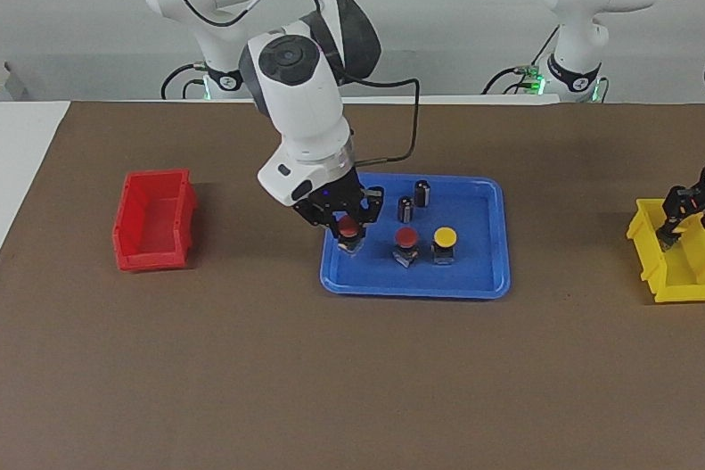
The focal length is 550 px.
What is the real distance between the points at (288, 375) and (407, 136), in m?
0.559
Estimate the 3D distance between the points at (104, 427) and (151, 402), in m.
0.071
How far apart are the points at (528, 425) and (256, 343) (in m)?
0.455
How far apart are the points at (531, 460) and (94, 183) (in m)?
0.957
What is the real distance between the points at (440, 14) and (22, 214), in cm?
129.3
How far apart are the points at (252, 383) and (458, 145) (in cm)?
62.4
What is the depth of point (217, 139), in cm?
117.3
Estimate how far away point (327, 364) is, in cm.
89.4
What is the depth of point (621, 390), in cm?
87.4
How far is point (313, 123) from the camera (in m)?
0.632
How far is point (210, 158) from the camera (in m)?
1.140
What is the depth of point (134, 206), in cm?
99.0
